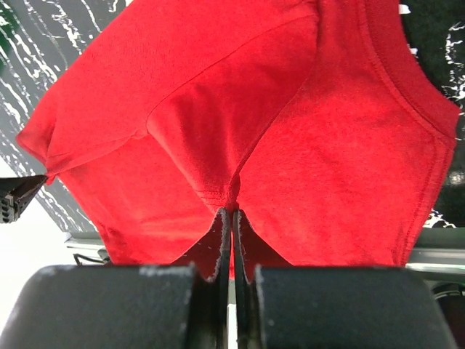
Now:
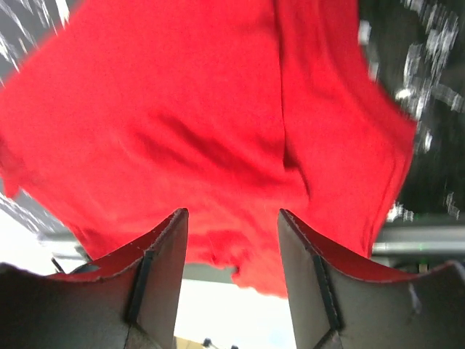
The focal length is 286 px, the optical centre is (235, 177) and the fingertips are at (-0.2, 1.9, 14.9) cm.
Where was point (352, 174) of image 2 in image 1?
[386, 170]
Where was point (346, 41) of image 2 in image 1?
[386, 15]
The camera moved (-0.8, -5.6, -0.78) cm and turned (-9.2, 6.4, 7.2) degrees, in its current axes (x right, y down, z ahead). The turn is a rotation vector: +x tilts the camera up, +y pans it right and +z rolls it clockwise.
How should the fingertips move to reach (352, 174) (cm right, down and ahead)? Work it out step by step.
Match in image 1: (386, 170)
Lens distortion: small
Without the rotation = (386, 170) rotated by (9.2, -6.4, -7.2) degrees = (345, 109)
Parallax in y = 109 - 174 = -65 px
Pixels from centre = 109 - 177 = -68 px
Depth = (focal length × move down - pixels from centre × move ahead) / parallax = (286 × (-5.6) - (-68) × (-0.78)) / (-65) = (-1601.6 - 53.04) / (-65) = -1654.64 / (-65) = 25.5 cm
Right of the camera = (x - centre x) × depth / focal length = (352 - 235) × 25.5 / 286 = 10.4 cm
Down from the camera = (y - centre y) × depth / focal length = (174 - 177) × 25.5 / 286 = -0.3 cm
From the fingertips = (right, down, depth) - fingertips = (10.4, -0.3, 25.5) - (-0.2, 1.9, 14.9) = (10.6, -2.2, 10.6) cm
Between the fingers? no
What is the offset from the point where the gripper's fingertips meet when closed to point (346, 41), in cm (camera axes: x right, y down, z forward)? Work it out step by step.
Match in image 1: (386, 15)
Lens distortion: small
Without the rotation = (386, 15) rotated by (9.2, -6.4, -7.2) degrees = (337, -60)
Parallax in y = -60 - 41 = -101 px
Pixels from centre = -60 - 177 = -237 px
Depth = (focal length × move down - pixels from centre × move ahead) / parallax = (286 × (-5.6) - (-237) × (-0.78)) / (-101) = (-1601.6 - 184.86) / (-101) = -1786.46 / (-101) = 17.7 cm
Right of the camera ≈ 7.0 cm
Down from the camera ≈ -8.5 cm
From the fingertips = (right, down, depth) - fingertips = (7.0, -8.5, 17.7) - (-0.2, 1.9, 14.9) = (7.2, -10.4, 2.8) cm
Between the fingers? no
